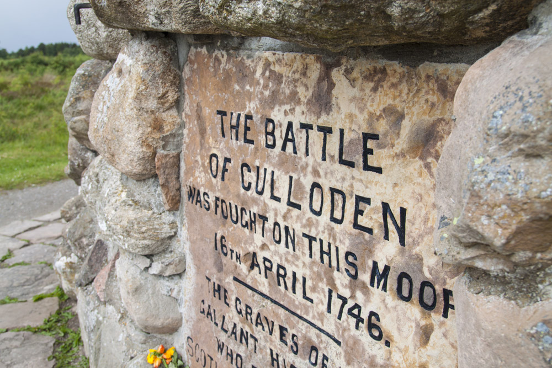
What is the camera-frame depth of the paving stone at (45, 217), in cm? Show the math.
Edges: (33, 219), (60, 210)
Real span across the line of sight ≈ 27.6 cm
Span in the image = √((60 − 33)² + (219 − 210)²) = 28 px
Focal length ≈ 450 px
Depth = focal length × real span / span in the image = 450 × 27.6 / 28 = 443.6 cm
